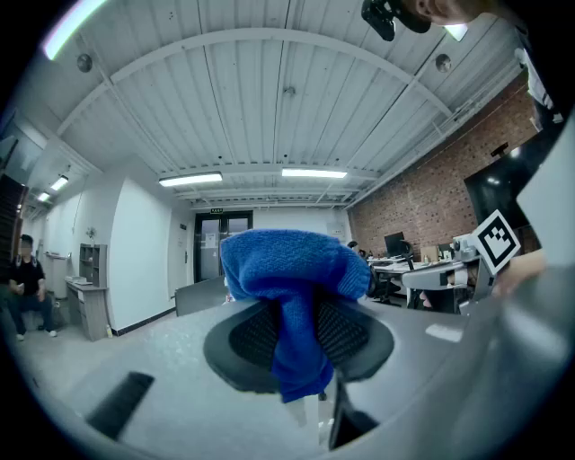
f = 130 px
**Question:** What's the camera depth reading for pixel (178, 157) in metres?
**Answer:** 1.85

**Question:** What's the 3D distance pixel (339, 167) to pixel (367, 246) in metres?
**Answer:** 2.28

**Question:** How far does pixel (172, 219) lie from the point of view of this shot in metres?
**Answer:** 2.64

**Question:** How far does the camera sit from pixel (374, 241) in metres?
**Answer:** 3.23

